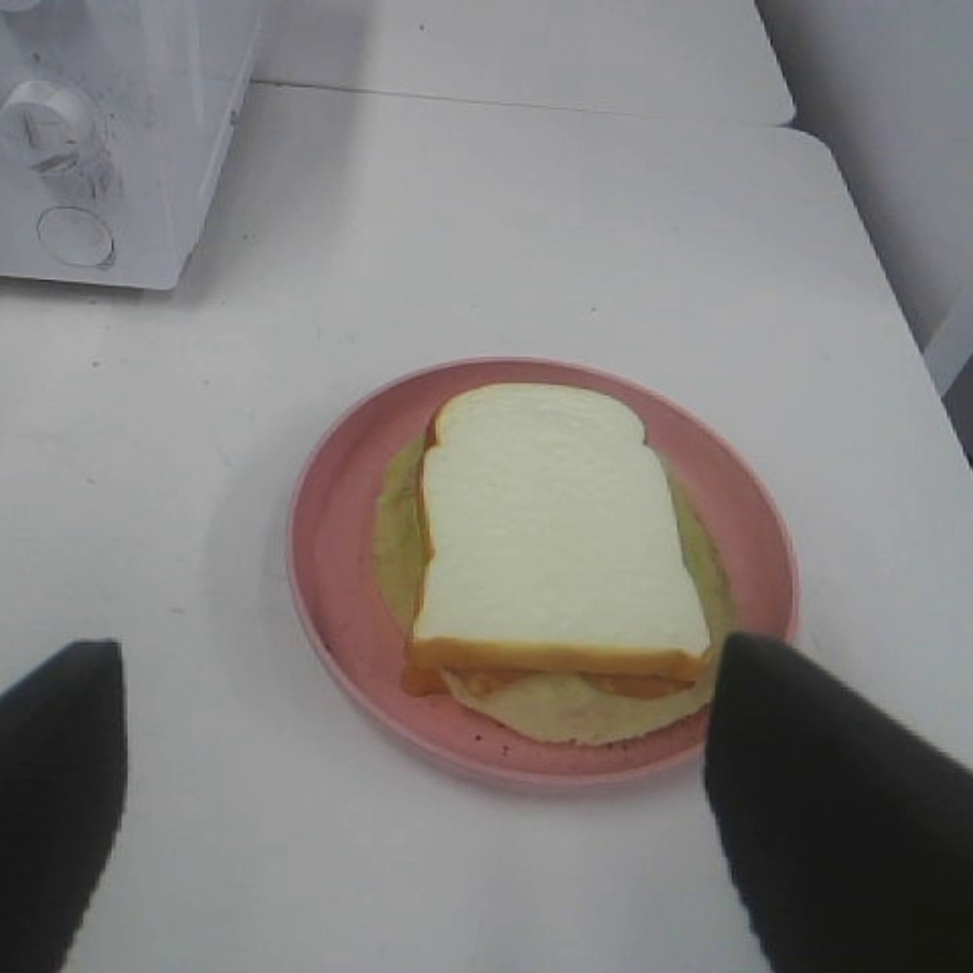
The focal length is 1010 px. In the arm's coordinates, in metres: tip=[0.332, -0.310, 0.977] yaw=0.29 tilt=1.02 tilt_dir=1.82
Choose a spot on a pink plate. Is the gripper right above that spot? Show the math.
Pink plate: pixel (337, 578)
Going straight down, the gripper lands: below the image
Error right in the image: about -0.009 m
Error up in the image: about 0.166 m
Image right, in the arm's axes = (cos(yaw), sin(yaw)) = (cos(0.29), sin(0.29)) = (0.958, 0.286)
Image up, in the arm's axes = (-sin(yaw), cos(yaw)) = (-0.286, 0.958)
Move = error right * image right + error up * image up = -0.009 * (0.958, 0.286) + 0.166 * (-0.286, 0.958) = (-0.056, 0.156) m
Target = tip + move = (0.332, -0.310) + (-0.056, 0.156) = (0.276, -0.154) m
Length of the move = sqrt((-0.056)^2 + 0.156^2) = 0.166 m
Lined up (within 0.02 m)? 0.166 >= 0.02, so no
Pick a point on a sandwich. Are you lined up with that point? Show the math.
Sandwich: pixel (552, 532)
Going straight down, the gripper lands: below the image
Error right in the image: about 0.074 m
Error up in the image: about 0.164 m
Image right, in the arm's axes = (cos(yaw), sin(yaw)) = (cos(0.29), sin(0.29)) = (0.958, 0.286)
Image up, in the arm's axes = (-sin(yaw), cos(yaw)) = (-0.286, 0.958)
Move = error right * image right + error up * image up = 0.074 * (0.958, 0.286) + 0.164 * (-0.286, 0.958) = (0.024, 0.178) m
Target = tip + move = (0.332, -0.310) + (0.024, 0.178) = (0.356, -0.132) m
Length of the move = sqrt(0.024^2 + 0.178^2) = 0.180 m
Lined up (within 0.02 m)? 0.180 >= 0.02, so no
